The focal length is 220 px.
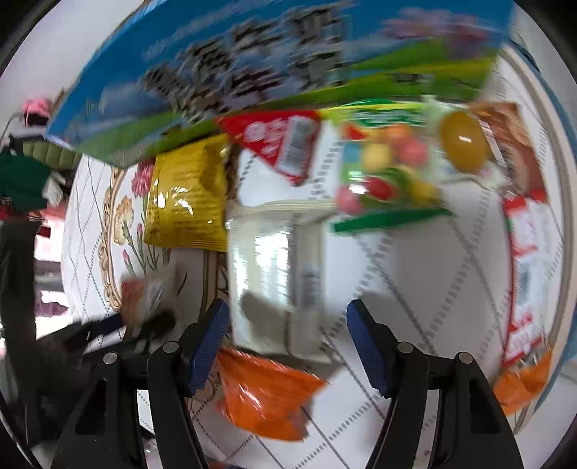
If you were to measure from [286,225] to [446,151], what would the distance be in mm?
107

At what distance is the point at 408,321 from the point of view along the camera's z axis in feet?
0.376

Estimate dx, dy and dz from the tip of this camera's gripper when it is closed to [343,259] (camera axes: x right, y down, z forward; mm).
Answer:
(31, -26, 2)

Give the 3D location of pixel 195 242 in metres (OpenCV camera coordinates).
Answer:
(-0.065, 0.000, 0.146)

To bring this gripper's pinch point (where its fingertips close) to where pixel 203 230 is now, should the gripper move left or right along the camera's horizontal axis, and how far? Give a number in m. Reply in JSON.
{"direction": "left", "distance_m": 0.058}

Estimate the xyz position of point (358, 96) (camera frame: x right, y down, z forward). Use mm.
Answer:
(44, -95, 118)

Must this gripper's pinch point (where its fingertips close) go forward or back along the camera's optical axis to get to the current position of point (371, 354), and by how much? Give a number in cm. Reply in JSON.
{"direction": "back", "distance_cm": 5.5}

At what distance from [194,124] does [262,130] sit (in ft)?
0.172

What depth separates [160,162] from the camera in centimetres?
15.0

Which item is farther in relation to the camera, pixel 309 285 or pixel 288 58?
pixel 309 285

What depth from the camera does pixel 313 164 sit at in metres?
0.136

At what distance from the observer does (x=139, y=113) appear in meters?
0.102

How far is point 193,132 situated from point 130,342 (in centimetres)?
15.4

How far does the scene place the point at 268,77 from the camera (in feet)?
0.321

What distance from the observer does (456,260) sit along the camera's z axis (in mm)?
108

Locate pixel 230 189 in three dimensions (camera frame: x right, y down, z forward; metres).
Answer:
(-0.042, -0.037, 0.152)

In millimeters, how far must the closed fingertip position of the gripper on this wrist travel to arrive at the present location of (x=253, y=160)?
100

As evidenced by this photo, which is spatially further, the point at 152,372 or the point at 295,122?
the point at 295,122

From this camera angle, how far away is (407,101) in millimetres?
110

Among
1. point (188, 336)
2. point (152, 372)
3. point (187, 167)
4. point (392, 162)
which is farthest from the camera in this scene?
point (187, 167)

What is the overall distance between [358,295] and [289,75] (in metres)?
0.133

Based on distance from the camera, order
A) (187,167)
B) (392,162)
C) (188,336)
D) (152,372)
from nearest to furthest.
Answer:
(152,372), (188,336), (392,162), (187,167)

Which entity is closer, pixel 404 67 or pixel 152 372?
pixel 152 372

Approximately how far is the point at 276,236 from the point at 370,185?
0.188 feet

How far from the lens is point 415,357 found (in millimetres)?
63

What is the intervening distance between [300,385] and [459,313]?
0.365 feet

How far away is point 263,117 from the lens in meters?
0.126
